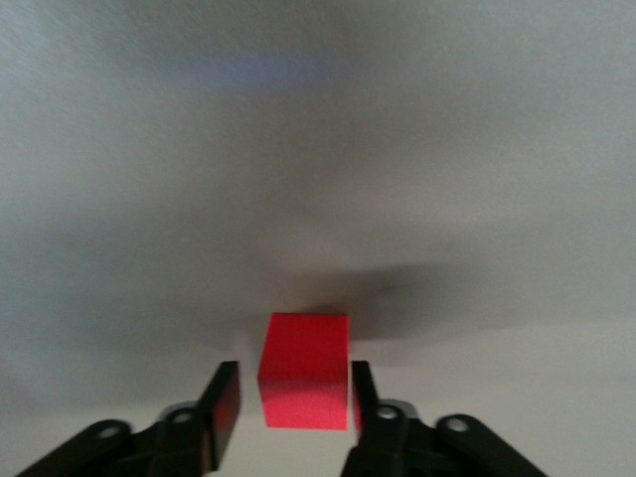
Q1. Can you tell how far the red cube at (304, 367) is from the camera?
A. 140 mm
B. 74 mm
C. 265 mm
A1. A.

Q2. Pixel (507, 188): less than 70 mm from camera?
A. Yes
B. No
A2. B.

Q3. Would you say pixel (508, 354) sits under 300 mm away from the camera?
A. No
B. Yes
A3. B.

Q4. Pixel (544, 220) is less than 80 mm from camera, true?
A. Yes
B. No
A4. B.

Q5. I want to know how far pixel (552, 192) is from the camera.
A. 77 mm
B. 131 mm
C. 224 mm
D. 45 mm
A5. B.

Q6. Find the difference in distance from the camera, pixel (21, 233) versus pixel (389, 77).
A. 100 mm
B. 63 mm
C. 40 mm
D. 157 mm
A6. C.

